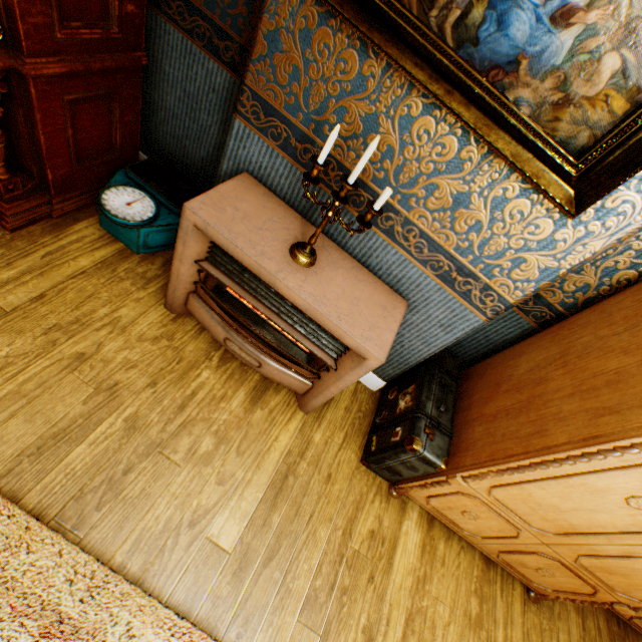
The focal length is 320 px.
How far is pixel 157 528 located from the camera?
156cm

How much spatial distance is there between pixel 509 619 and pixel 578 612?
2.55 feet

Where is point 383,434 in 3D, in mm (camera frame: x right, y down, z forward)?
(418, 759, 2139)

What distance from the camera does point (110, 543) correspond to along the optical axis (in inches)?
57.2

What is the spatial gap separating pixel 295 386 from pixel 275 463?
480mm

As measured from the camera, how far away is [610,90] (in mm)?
1061

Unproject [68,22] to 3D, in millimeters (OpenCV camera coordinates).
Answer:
(-1180, -1396, 1502)

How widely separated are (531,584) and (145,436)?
2.74 m

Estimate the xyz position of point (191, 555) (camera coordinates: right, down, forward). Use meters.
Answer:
(-0.63, 1.14, 1.56)

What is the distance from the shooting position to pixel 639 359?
1.34 m

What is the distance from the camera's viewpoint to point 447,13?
3.64ft

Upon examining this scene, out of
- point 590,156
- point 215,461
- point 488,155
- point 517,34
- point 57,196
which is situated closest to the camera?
point 517,34

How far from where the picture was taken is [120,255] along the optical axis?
2.19 meters

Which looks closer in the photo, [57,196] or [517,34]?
[517,34]

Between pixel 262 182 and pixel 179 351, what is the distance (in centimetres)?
116

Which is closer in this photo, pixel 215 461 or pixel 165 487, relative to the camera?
pixel 165 487

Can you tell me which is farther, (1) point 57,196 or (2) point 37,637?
(1) point 57,196

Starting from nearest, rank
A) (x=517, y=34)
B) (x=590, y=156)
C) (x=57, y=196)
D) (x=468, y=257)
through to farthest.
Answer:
(x=517, y=34) → (x=590, y=156) → (x=468, y=257) → (x=57, y=196)

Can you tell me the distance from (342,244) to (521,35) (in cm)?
110

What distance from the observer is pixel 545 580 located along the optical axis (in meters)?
2.11

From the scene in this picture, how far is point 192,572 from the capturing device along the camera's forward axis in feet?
5.02

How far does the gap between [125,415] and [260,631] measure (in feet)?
4.11

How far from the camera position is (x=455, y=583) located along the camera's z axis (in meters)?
2.11
